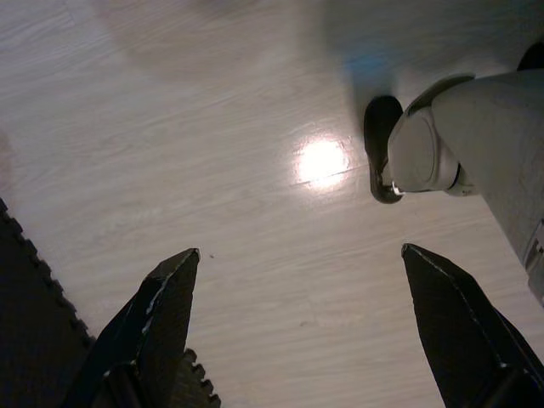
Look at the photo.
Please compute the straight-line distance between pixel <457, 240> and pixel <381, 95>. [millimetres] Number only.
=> 302
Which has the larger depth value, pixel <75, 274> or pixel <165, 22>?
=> pixel <75, 274>
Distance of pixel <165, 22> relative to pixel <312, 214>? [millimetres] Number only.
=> 418
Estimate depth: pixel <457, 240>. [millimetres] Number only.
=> 636
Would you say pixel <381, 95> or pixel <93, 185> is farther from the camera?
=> pixel <93, 185>
